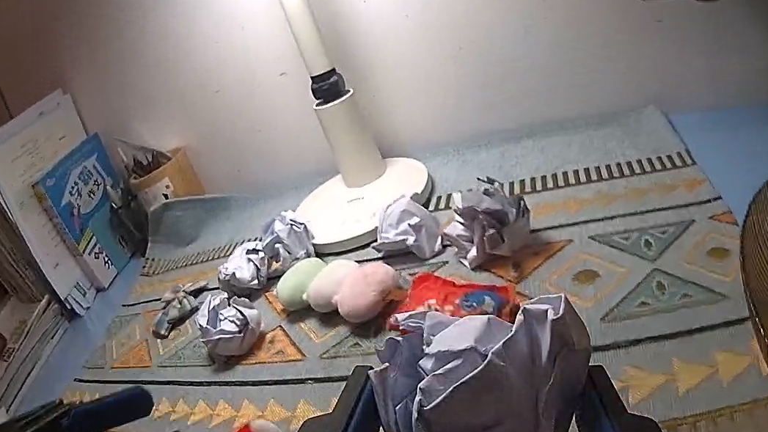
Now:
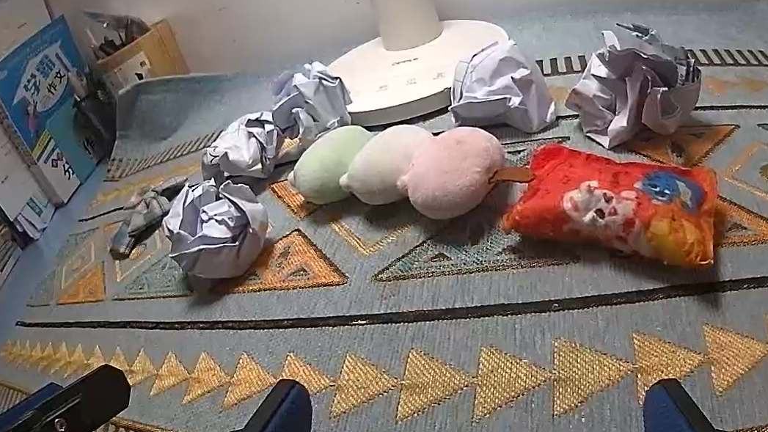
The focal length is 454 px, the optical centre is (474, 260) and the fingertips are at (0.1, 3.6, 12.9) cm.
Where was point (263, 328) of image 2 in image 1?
[257, 385]
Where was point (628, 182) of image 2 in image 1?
[452, 299]
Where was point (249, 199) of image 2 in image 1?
[249, 306]
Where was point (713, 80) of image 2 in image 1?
[574, 199]
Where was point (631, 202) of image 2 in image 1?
[448, 313]
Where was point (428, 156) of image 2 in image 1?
[349, 284]
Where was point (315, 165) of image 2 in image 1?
[288, 286]
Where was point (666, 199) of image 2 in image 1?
[471, 309]
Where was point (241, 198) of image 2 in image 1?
[244, 307]
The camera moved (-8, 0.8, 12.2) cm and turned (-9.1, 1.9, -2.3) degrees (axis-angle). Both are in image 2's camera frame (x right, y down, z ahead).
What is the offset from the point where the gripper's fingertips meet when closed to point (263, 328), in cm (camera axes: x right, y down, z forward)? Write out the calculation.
Same point in image 1: (257, 385)
Lens distortion: too large to triangulate
Depth by eye ≈ 18.3 cm
Right of the camera ≈ -9.3 cm
Down from the camera ≈ 3.0 cm
From the fingertips = (right, down, depth) − fingertips = (-9.3, 3.0, 18.3) − (0.1, 3.6, 12.9) = (-9.4, -0.6, 5.4) cm
Is that point where the fingertips would close? no
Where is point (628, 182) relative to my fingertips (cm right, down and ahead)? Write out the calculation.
Same point in image 1: (452, 299)
Lens distortion: small
Without the rotation = (452, 299) rotated by (9.1, -1.9, 2.3) degrees = (437, 226)
Shift in x = 437 − 628 = -191 px
Pixels from centre = 437 − 474 = -37 px
Depth = (focal length × move right − pixels from centre × move ahead) / shift = (454 × (-8) − (-37) × 12.2) / (-191) = (-3632 − (-451.4)) / (-191) = -3180.6 / (-191) = 16.7 cm
Right of the camera ≈ 5.9 cm
Down from the camera ≈ -3.0 cm
From the fingertips = (right, down, depth) − fingertips = (5.9, -3.0, 16.7) − (0.1, 3.6, 12.9) = (5.8, -6.6, 3.8) cm
Is that point where the fingertips would close? no
